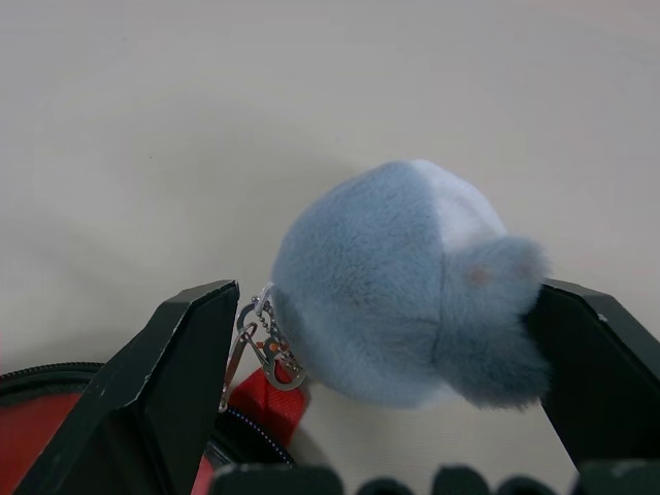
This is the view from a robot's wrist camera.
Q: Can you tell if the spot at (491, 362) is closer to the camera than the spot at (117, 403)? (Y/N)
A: N
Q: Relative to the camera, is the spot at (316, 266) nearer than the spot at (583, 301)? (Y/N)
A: N
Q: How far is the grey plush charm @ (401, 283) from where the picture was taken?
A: Roughly 8.7 cm from the viewpoint.
